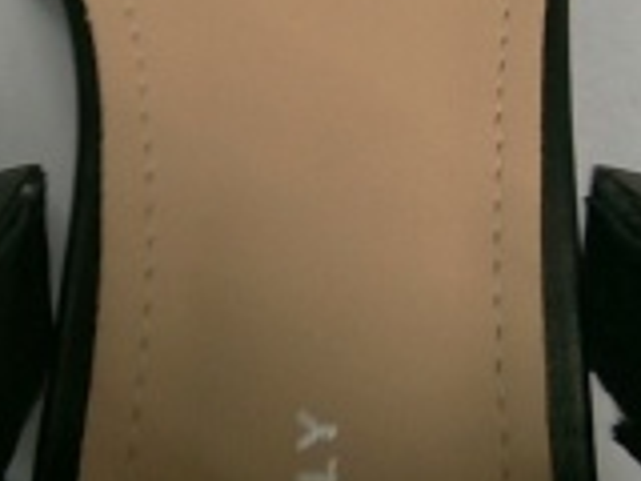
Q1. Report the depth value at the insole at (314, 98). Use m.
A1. It's roughly 0.091m from the lens.

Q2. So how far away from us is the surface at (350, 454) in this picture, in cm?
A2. Depth: 8.7cm.

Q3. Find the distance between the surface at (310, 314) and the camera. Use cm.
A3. The camera is 8.8cm from the surface at (310, 314).

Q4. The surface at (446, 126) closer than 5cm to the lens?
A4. no

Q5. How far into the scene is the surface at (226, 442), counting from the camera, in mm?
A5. That's 86mm.

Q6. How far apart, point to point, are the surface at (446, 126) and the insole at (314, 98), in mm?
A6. Straight line: 14mm.

